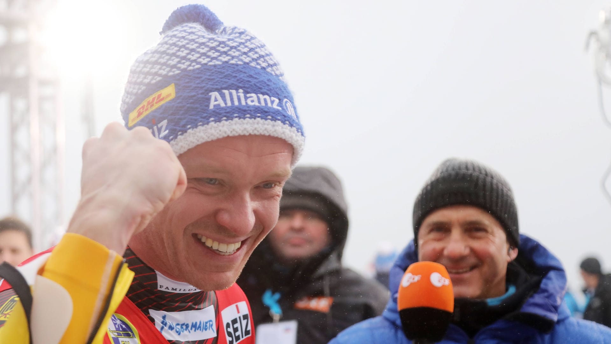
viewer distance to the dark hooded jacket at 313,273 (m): 1.87
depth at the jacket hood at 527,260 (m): 1.42
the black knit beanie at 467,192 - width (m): 0.17
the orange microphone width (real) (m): 0.09
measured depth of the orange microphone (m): 1.20
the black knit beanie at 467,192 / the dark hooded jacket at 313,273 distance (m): 0.63
